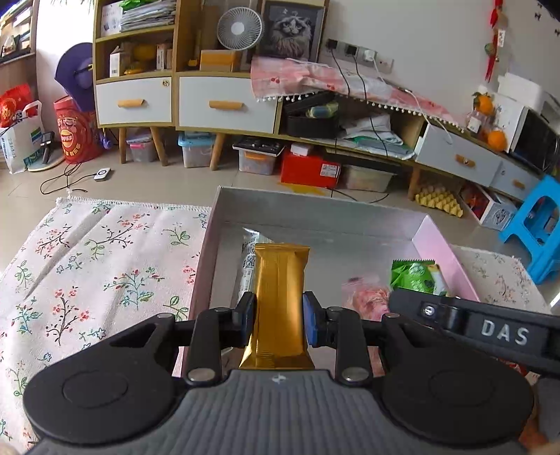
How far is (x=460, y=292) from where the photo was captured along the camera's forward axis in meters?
0.214

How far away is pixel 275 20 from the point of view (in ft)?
2.585

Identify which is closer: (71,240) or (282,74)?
(71,240)

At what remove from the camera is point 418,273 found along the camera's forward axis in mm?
206

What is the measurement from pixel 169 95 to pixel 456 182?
149.5 cm

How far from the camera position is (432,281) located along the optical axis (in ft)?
0.646

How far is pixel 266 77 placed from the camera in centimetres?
75.4

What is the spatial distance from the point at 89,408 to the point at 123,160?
122.4cm

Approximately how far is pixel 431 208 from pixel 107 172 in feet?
4.759

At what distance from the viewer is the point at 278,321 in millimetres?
129

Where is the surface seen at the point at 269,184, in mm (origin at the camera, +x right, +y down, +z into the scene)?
(-31, -205, 994)

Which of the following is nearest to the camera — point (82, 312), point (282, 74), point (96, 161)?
point (82, 312)

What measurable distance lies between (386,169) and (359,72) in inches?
16.41

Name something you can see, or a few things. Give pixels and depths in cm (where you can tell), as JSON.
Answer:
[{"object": "open box", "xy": [315, 210], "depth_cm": 27.5}, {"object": "gold snack packet", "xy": [280, 298], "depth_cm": 13.8}, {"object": "floral tablecloth", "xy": [88, 263], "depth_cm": 21.0}, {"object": "grey-and-white printed packet", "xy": [249, 259]}]

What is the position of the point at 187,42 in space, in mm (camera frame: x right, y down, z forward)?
(-332, -720, 719)

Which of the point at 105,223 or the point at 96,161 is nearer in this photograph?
the point at 105,223

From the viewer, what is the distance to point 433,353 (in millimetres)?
63

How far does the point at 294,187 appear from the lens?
1.003 m
